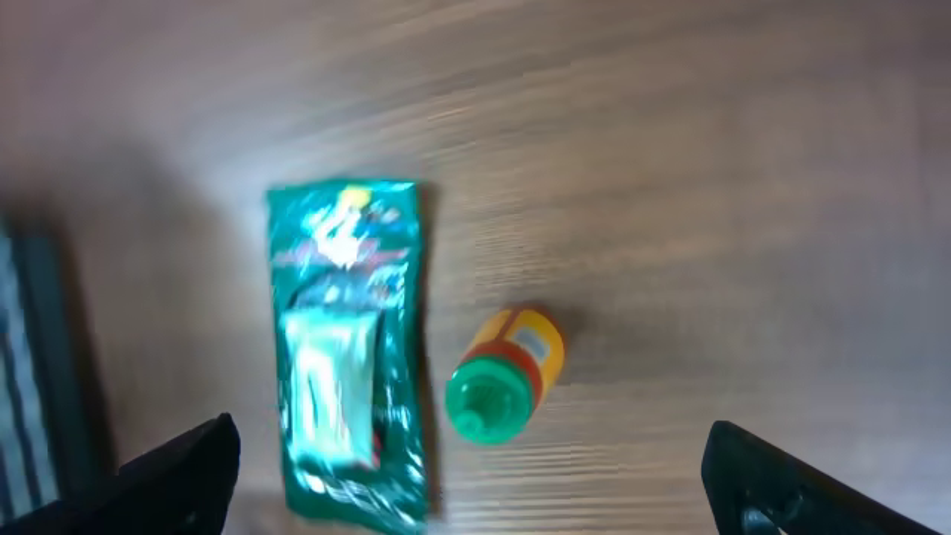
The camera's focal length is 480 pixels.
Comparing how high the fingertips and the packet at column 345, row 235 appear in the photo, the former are lower.
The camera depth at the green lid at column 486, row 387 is 22.0 cm.
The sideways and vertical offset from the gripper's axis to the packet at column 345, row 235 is 10.0 cm left and 6.4 cm down.
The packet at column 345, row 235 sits 30.6 cm from the gripper's fingertips.
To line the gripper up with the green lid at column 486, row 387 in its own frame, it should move 0.7 cm right and 7.0 cm down.
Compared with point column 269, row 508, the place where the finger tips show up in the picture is higher.
